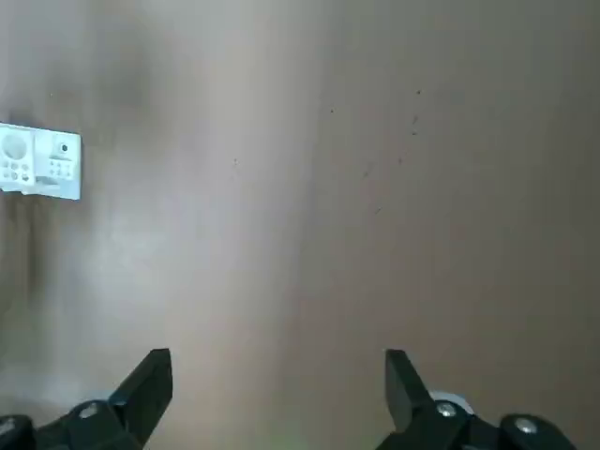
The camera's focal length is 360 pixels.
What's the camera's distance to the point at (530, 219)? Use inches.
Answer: That's 21 in.
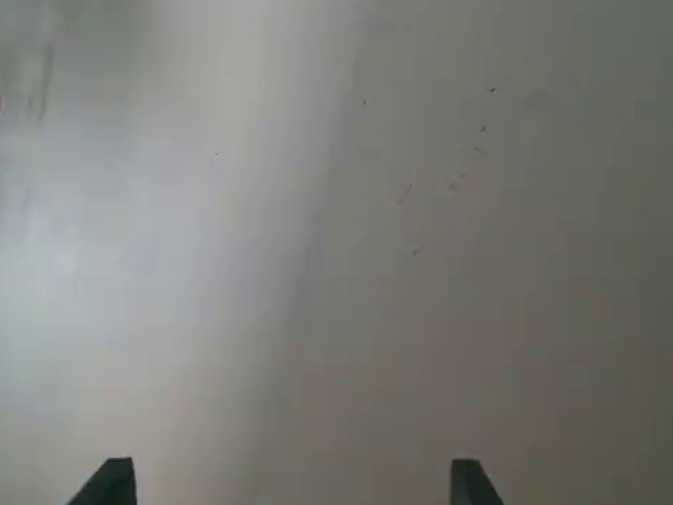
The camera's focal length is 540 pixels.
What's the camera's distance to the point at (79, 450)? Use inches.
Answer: That's 24 in.
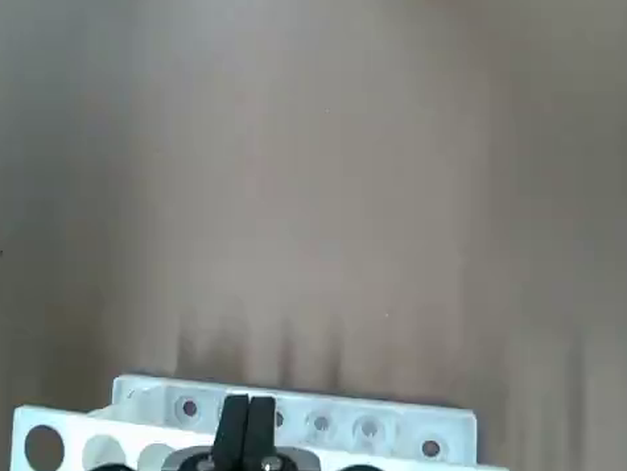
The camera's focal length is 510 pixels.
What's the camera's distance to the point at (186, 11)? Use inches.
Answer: That's 13 in.
